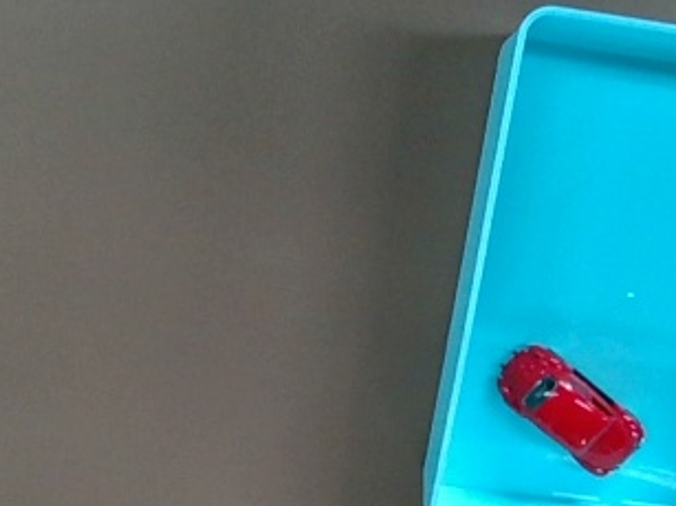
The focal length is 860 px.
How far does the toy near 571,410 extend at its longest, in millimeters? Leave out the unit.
81
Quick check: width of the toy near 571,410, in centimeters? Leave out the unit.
3.5
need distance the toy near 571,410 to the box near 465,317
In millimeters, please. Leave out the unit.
89
